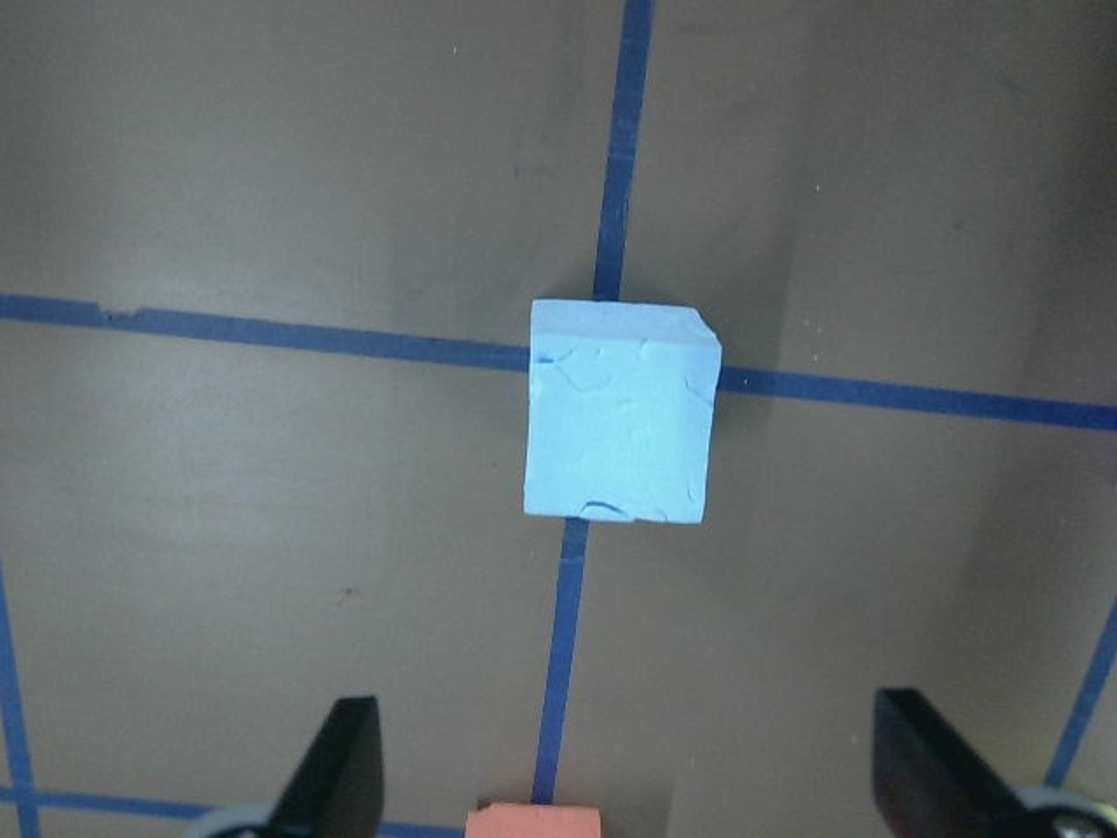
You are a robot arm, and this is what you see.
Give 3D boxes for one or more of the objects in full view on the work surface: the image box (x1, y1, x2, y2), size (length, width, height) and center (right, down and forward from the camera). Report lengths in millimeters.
1. light blue block: [524, 300, 721, 524], [63, 58, 60], [19, -7, 284] mm

